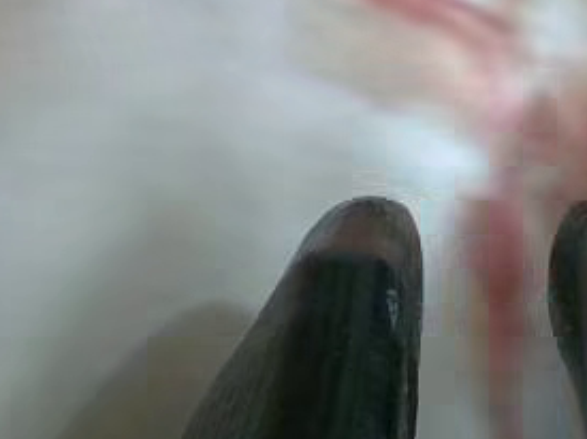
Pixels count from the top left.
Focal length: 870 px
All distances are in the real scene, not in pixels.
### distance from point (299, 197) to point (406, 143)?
2.4 centimetres

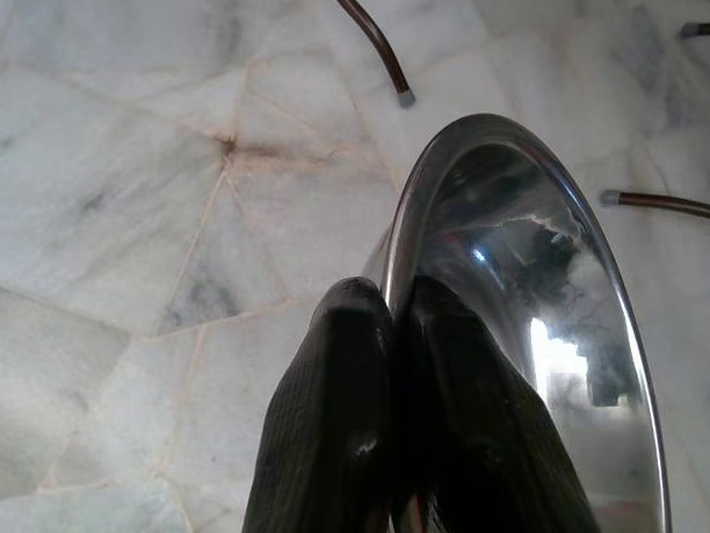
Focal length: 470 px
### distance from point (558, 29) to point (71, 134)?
88.4 centimetres

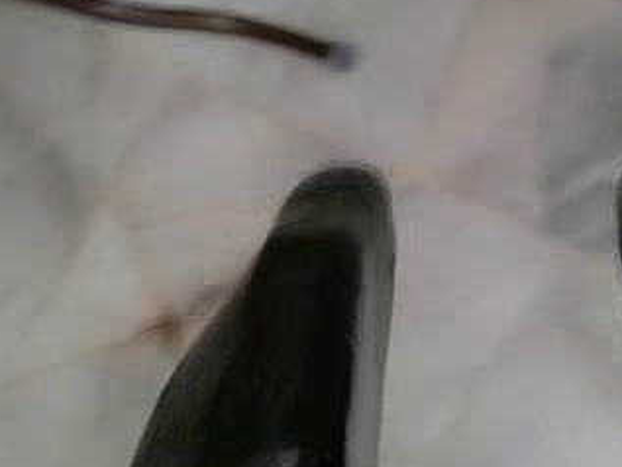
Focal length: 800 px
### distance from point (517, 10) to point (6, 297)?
58.6 centimetres

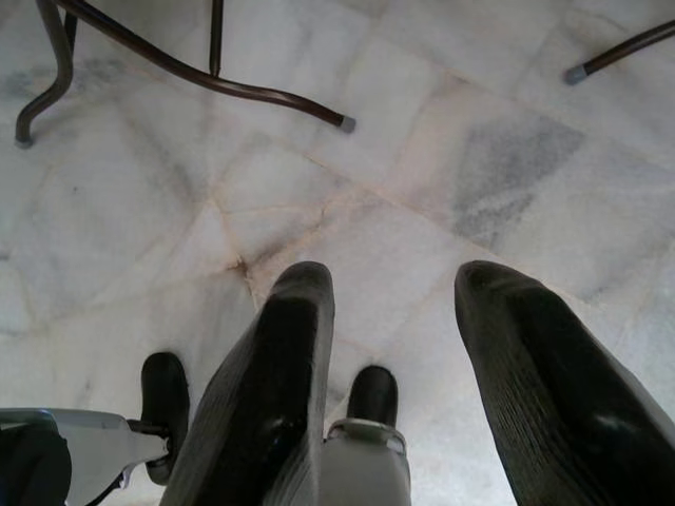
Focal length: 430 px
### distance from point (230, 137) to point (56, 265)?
38.9 centimetres

